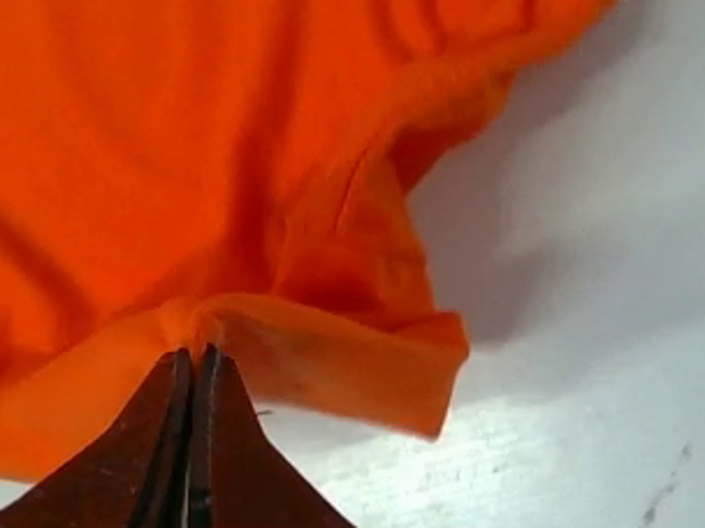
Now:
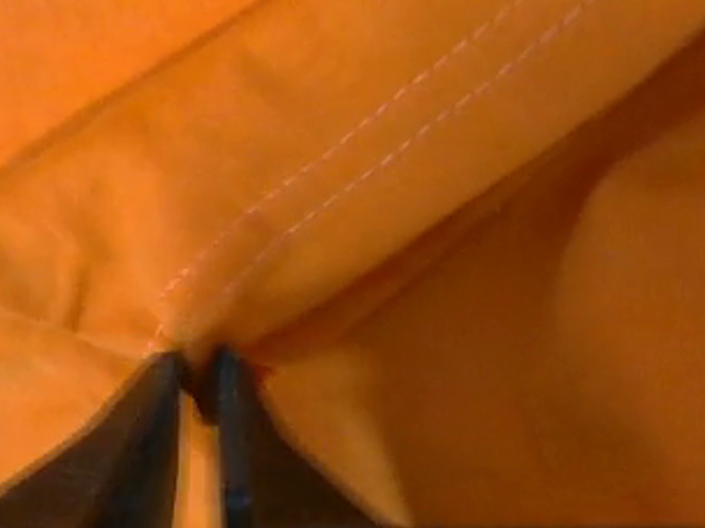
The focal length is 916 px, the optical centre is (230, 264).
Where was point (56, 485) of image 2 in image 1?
on the gripper
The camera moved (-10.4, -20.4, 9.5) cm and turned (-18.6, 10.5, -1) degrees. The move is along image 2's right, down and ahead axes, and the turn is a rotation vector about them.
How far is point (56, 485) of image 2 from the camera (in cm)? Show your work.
Same point in image 1: it moves with the camera, so can't triangulate
Depth ~ 9.1 cm
